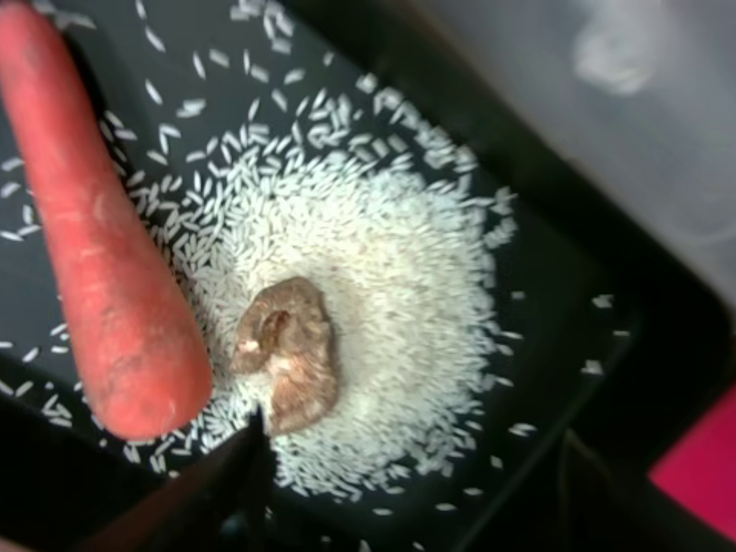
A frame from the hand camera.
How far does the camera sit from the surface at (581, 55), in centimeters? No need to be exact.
About 16 cm

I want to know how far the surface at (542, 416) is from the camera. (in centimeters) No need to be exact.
About 20 cm

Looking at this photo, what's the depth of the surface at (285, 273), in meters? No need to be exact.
About 0.18 m

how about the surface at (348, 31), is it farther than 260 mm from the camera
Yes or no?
No

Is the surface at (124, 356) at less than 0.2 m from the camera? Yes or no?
Yes

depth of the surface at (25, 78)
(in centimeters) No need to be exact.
About 14 cm

